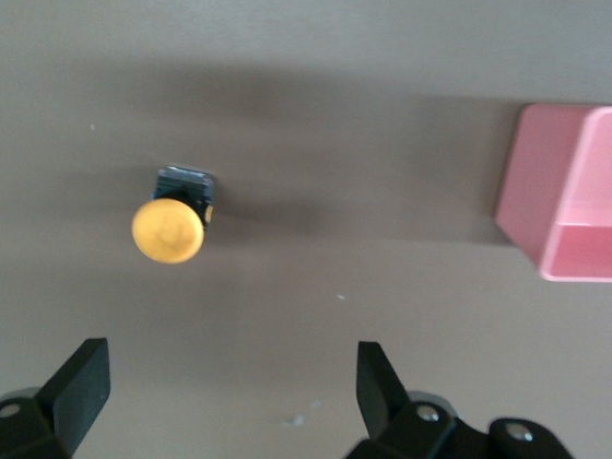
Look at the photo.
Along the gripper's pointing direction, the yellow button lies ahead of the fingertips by 76 mm.
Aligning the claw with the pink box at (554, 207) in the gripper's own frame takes 184 mm to the right and 44 mm up.
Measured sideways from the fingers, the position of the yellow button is 43 mm to the left.
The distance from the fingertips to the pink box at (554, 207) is 209 mm.
